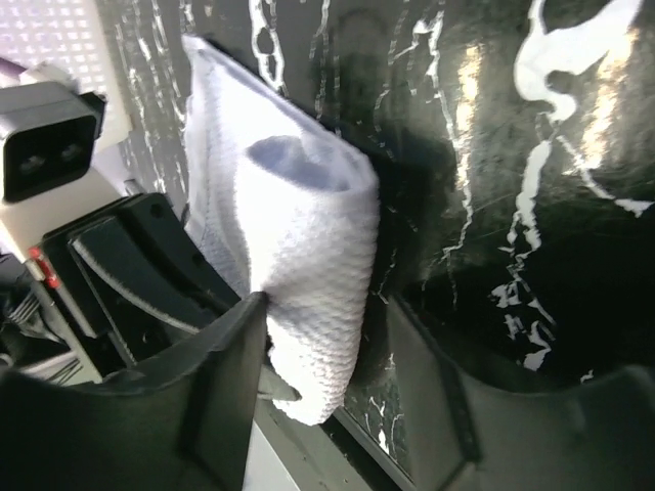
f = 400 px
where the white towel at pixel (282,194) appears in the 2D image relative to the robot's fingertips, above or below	above
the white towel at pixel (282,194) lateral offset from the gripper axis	left 1.3 cm
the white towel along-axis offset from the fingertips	1.1 cm
